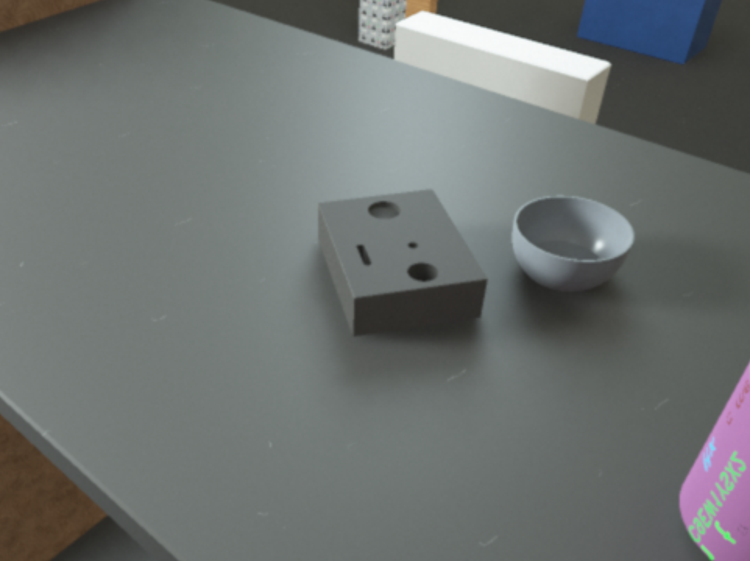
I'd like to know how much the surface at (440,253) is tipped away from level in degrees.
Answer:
~0 deg
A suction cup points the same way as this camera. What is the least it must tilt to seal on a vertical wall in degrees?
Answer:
~38 deg
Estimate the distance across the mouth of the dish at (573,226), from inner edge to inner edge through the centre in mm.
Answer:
~74 millimetres
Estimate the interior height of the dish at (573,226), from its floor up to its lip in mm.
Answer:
~31 millimetres
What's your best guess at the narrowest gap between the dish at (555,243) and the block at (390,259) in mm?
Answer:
~36 millimetres
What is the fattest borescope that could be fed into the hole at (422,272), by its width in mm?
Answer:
~19 millimetres
